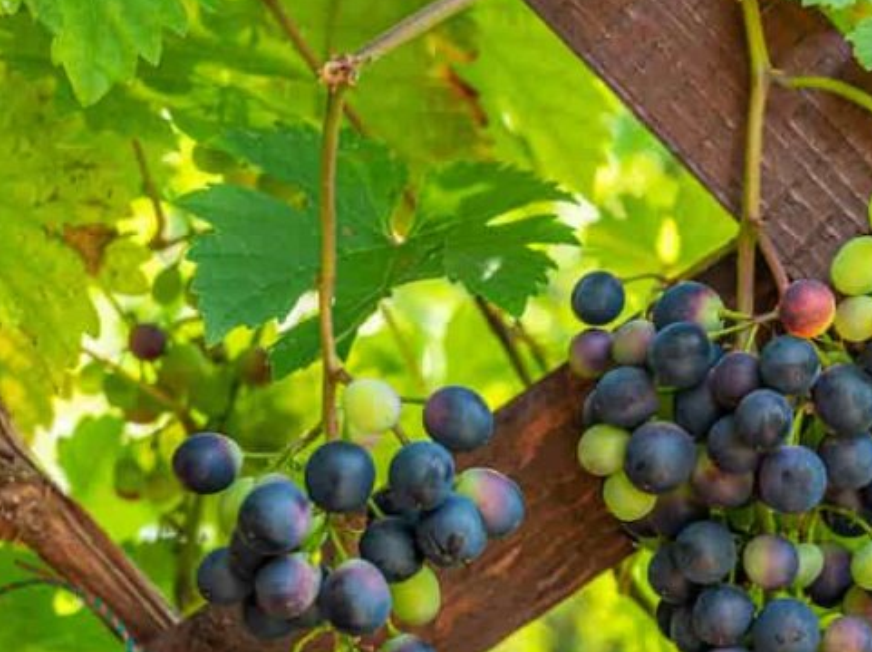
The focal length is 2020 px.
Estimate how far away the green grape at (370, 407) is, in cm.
80.7
